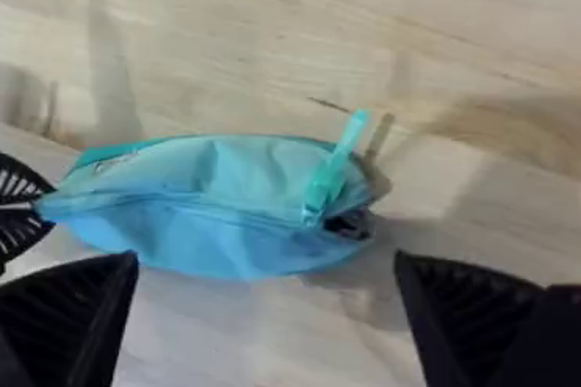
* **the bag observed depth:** 337 mm.
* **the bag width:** 95 mm.
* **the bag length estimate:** 188 mm.
